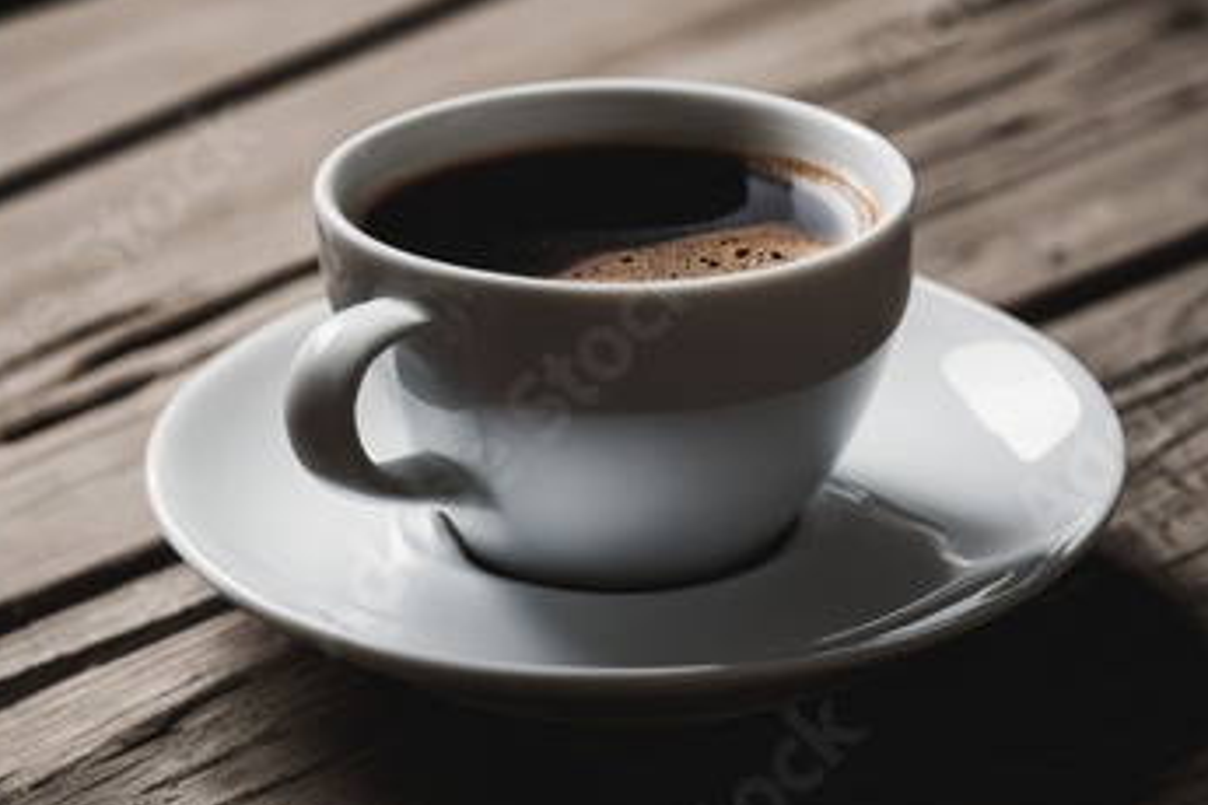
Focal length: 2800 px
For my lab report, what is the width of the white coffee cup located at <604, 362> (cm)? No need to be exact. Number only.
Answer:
9
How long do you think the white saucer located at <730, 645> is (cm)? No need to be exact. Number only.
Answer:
13
